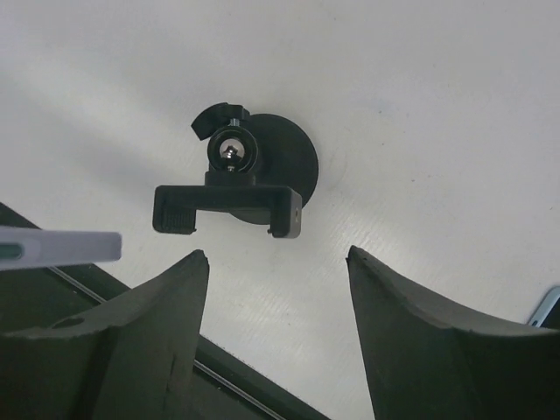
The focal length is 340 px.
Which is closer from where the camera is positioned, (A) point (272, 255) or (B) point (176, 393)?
(B) point (176, 393)

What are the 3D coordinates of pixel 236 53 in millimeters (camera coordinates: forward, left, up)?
(351, 46, 166)

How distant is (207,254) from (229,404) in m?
0.164

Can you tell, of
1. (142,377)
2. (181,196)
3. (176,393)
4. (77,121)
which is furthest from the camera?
(77,121)

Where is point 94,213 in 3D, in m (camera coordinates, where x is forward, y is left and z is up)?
(0.369, 0.202, 0.001)

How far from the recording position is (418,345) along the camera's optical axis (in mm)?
74

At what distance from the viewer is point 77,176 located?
1.208ft

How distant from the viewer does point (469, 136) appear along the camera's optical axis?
33.9cm

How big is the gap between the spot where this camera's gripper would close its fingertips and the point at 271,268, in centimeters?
21.2

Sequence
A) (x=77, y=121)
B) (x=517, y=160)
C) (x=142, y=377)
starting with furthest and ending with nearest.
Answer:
(x=77, y=121) > (x=517, y=160) > (x=142, y=377)

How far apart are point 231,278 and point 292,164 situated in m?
0.136

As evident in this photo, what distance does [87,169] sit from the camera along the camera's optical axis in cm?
36.7

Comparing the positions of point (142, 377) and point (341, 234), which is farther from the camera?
point (341, 234)

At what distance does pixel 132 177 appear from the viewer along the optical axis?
364 millimetres

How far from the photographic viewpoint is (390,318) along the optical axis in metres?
0.093

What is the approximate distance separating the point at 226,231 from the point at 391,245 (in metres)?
0.172

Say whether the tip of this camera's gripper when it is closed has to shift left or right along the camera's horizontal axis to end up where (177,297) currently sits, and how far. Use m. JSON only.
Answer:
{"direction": "left", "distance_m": 0.030}

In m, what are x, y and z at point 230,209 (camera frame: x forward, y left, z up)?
(0.170, 0.025, 0.003)

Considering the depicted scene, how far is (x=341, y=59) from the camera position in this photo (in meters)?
0.344

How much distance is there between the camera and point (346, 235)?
35.1 cm

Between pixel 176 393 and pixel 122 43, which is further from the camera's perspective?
pixel 122 43

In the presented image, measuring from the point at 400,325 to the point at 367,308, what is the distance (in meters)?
0.031

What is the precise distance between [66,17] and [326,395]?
489 mm

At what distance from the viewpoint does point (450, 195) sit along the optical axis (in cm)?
34.2

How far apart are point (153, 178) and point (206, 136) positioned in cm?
18.1

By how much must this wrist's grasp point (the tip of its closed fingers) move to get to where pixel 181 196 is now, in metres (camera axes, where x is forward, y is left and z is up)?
(0.022, 0.049, 0.027)

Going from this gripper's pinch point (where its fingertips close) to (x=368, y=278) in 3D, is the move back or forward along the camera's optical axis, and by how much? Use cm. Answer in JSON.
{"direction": "back", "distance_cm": 3.5}
